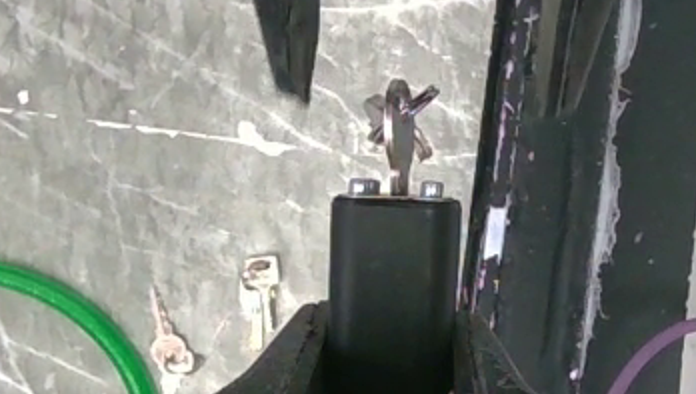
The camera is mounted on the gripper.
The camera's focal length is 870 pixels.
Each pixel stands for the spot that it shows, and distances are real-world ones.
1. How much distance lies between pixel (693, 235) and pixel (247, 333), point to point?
~25.5 cm
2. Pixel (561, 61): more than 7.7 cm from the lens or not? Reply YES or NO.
YES
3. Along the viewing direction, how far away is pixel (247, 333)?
~48.2 cm
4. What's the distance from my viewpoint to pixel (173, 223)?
~49.0 cm
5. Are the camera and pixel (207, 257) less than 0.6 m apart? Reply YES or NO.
YES
